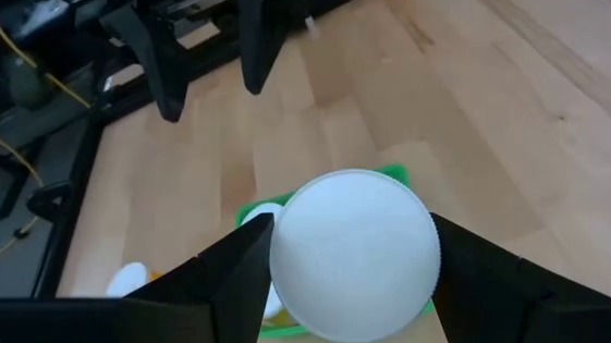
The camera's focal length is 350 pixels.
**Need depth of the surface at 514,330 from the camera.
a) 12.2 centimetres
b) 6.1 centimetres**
b)

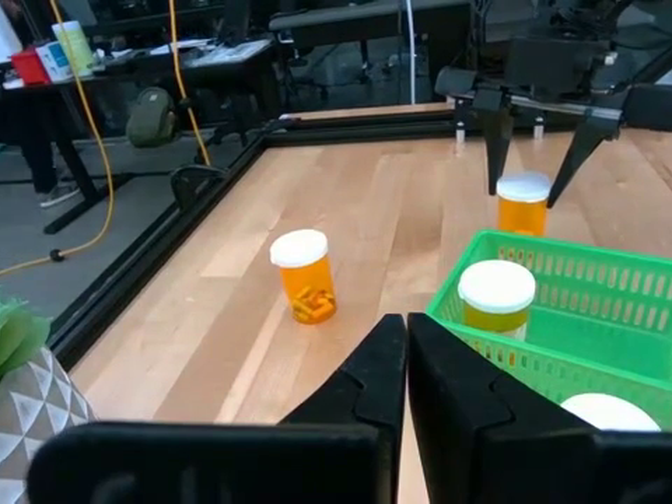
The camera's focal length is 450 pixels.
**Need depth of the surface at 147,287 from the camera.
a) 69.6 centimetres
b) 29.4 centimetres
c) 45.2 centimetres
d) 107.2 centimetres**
c)

